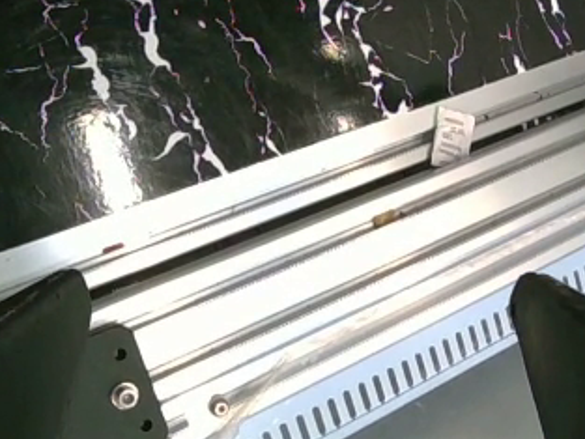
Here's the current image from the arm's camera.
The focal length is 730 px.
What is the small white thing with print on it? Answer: A label or tag
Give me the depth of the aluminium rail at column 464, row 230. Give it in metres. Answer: 0.474
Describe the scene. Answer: Long silvery metal rails run diagonally across the view, next to a glossy black surface with white and purple marble-like veins. A small white printed label is stuck near the upper rail, and a pale strip with a row of dark slots lies at the lower right. Dark gripper fingers show at the left and right edges.
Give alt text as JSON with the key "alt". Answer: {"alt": "Wrist camera view of diagonal metal rails beside a black marble-patterned surface, with dark gripper fingers at the edges"}
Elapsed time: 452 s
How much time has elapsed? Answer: 452 s
